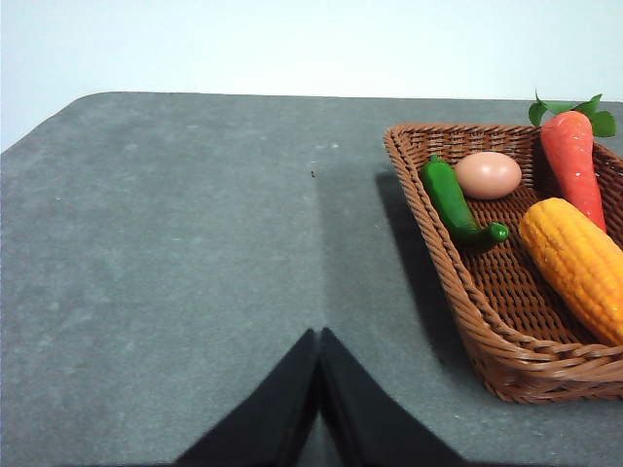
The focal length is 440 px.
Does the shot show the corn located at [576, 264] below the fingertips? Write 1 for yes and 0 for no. 0
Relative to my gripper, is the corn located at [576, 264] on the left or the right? right
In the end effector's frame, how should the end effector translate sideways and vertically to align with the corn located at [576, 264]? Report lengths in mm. right by 158 mm, down by 42 mm
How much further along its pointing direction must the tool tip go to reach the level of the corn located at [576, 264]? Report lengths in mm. around 145 mm
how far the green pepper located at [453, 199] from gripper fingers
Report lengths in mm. around 268 mm
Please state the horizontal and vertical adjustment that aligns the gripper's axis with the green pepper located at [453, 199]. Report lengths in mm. right by 108 mm, down by 29 mm
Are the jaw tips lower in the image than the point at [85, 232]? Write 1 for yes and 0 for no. 1
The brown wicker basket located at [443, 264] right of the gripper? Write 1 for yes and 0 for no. 1
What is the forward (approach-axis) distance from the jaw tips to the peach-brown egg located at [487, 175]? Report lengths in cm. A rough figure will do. around 28 cm
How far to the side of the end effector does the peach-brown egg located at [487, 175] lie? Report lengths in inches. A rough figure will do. right by 6 in
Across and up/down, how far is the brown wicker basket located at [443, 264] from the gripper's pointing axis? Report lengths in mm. right by 69 mm, down by 32 mm
